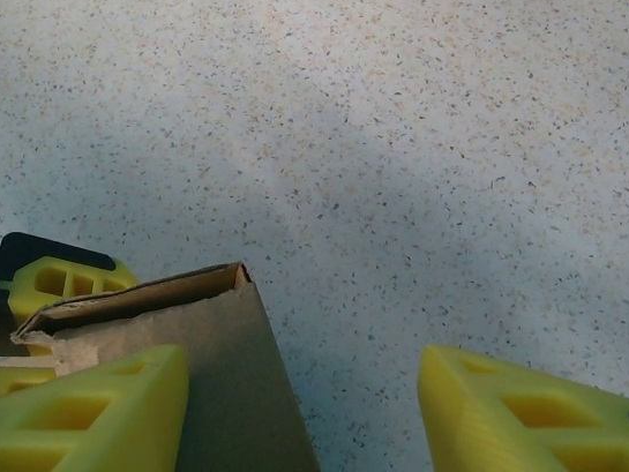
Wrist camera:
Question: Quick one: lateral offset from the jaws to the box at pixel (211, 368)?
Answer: 2.0 cm left.

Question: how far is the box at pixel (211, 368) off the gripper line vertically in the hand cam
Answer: Move 0.5 cm down.

